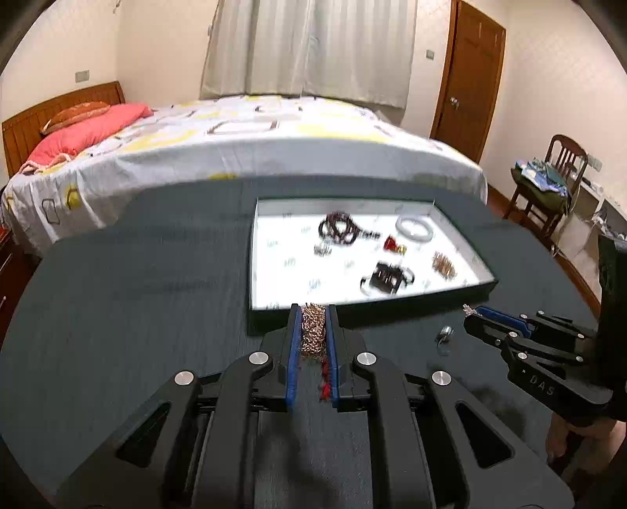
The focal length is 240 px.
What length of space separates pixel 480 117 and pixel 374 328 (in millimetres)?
2770

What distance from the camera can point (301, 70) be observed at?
4.695ft

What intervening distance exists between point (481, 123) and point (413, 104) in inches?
36.45

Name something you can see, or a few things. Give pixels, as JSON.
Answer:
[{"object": "ring", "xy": [444, 335]}]

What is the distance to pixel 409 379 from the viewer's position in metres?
0.07

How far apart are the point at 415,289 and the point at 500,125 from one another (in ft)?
9.21

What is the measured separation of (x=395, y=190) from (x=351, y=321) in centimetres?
40.8

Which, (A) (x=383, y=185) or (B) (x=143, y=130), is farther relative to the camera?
(B) (x=143, y=130)

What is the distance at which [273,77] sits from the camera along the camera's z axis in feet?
4.71

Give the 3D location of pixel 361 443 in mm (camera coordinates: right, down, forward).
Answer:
(39, 157, 151)

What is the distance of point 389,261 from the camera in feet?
1.06

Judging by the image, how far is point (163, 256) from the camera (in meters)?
0.29

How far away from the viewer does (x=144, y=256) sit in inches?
11.20

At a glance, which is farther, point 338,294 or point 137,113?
point 137,113

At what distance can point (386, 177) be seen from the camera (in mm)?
609

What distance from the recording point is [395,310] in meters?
0.25

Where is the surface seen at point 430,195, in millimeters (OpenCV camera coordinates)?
(296, -147, 555)

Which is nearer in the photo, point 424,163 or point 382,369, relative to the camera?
point 382,369
